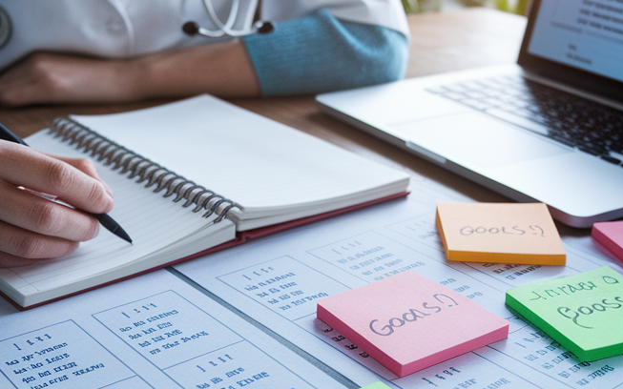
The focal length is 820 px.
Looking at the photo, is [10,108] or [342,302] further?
[10,108]

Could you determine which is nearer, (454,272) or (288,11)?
(454,272)

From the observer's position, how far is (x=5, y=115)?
0.95 metres

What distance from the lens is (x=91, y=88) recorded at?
101cm

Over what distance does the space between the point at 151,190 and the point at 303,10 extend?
0.53m

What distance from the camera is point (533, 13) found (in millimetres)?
1112

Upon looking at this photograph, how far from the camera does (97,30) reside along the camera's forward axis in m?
1.07

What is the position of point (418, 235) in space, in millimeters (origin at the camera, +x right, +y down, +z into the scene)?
(92, 36, 720)

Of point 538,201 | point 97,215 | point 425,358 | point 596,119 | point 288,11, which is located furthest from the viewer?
point 288,11

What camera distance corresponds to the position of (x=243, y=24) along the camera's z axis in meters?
1.29

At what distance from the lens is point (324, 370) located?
1.71 ft

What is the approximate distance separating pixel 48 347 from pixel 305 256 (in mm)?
229

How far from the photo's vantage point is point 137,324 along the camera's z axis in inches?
22.2

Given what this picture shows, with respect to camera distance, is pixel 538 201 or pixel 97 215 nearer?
pixel 97 215

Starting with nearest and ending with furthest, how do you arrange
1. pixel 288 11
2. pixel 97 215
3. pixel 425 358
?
pixel 425 358
pixel 97 215
pixel 288 11

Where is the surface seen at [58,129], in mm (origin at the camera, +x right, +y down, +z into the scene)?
(-274, -71, 868)

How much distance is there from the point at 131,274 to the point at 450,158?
365mm

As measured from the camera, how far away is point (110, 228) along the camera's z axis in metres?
0.63

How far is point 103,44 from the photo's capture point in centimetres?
108

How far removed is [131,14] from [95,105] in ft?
0.55

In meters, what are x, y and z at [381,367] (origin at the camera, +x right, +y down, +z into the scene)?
(0.04, 0.11, 0.53)

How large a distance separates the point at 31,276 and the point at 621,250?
466 millimetres

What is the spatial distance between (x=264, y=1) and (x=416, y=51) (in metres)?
0.25
